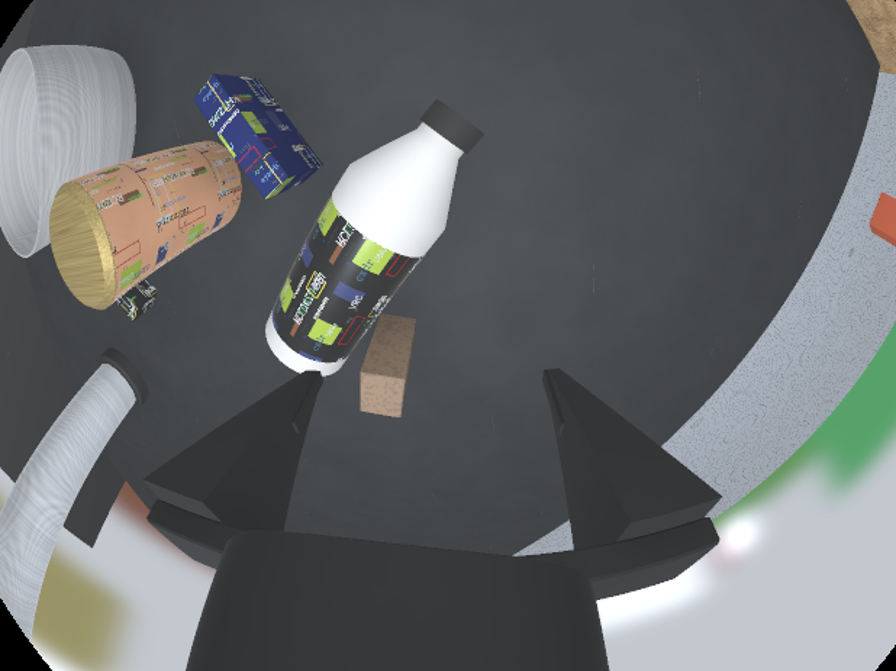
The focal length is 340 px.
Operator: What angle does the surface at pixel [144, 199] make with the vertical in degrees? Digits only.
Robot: 0
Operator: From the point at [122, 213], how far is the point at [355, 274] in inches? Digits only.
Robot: 5
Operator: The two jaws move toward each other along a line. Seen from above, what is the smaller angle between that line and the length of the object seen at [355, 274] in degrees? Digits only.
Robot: 51
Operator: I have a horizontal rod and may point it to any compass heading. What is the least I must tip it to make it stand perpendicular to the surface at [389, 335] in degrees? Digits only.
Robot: 0
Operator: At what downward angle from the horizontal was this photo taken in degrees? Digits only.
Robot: 55
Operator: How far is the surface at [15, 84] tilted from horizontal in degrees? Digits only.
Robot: 89
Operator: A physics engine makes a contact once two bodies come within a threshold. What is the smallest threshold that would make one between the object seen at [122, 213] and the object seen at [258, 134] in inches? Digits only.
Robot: 1
